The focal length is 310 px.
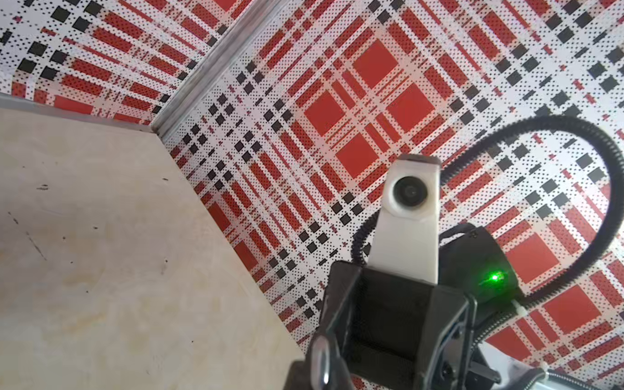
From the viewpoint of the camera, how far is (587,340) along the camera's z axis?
56.8 centimetres

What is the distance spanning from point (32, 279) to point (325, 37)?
625 millimetres

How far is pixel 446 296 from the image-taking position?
180mm

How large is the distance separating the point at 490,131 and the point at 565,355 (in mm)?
429

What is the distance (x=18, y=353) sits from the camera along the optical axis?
0.302 metres

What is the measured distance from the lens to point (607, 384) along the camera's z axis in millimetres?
562

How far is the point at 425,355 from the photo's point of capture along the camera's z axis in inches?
6.34

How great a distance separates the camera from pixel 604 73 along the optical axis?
0.539 metres

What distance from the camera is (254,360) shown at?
532 mm

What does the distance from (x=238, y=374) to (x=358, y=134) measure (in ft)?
1.578

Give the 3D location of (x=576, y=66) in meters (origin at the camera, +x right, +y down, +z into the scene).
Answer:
(0.475, -0.215, 0.550)

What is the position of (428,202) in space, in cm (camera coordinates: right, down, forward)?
(7.6, 0.5, 19.9)

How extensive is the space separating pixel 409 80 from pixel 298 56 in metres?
0.249

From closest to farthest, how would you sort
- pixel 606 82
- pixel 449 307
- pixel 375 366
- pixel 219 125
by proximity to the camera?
1. pixel 449 307
2. pixel 375 366
3. pixel 606 82
4. pixel 219 125

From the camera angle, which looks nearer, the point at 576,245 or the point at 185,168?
the point at 576,245

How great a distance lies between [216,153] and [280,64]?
0.251 meters

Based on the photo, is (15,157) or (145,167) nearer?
(15,157)

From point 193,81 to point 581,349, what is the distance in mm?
966

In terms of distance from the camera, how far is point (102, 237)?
45.3 centimetres

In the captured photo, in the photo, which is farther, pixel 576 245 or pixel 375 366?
pixel 576 245

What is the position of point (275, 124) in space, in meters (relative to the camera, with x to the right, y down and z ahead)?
(-0.083, -0.151, 0.718)

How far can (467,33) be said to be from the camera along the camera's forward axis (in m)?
0.598

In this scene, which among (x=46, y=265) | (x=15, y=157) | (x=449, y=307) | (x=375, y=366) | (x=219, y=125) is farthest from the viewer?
(x=219, y=125)
